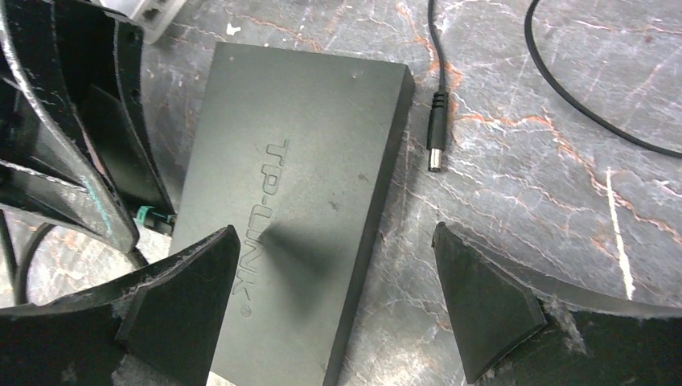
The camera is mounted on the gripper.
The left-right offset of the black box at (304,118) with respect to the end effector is 1.4 cm left.
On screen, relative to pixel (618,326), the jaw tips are higher.
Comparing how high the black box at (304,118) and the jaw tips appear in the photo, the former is higher.
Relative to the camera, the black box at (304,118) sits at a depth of 15.9 cm.
